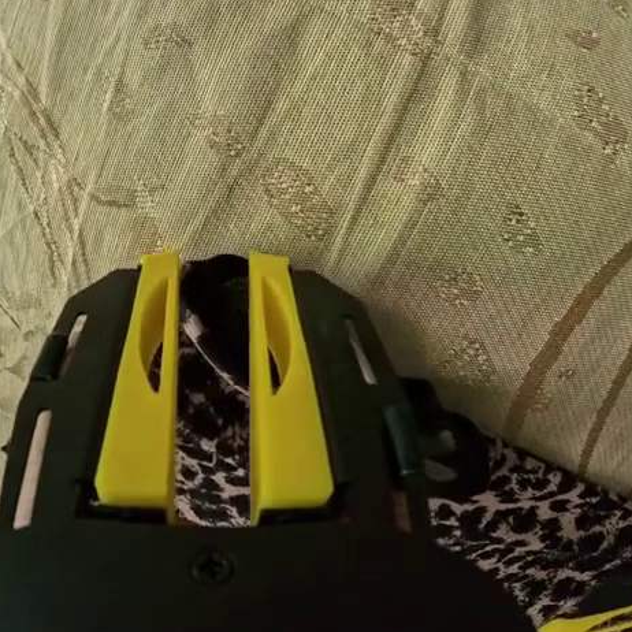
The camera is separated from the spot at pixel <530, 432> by two hundred thirty-two millimetres.
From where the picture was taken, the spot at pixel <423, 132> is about one hundred seventy-eight millimetres away.
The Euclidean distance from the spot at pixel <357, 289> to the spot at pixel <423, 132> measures eighty-six millimetres.
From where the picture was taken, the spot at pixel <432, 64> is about one hundred sixty-seven millimetres away.
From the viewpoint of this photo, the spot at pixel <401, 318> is two hundred ten millimetres away.
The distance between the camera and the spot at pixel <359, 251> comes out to two hundred millimetres.
